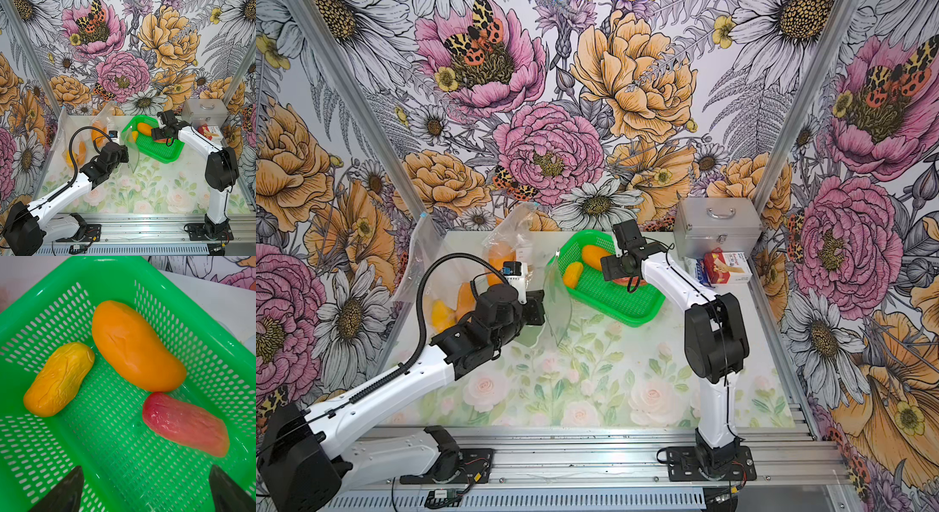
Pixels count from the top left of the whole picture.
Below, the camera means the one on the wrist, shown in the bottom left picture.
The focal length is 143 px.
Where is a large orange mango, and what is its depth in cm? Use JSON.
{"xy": [135, 347], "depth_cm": 18.0}
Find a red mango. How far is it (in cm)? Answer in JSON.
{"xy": [185, 424], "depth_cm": 17.3}
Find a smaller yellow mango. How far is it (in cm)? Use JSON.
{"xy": [59, 379], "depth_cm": 19.9}
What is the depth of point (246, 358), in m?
0.133
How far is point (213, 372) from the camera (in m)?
0.169
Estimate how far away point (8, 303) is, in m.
0.274
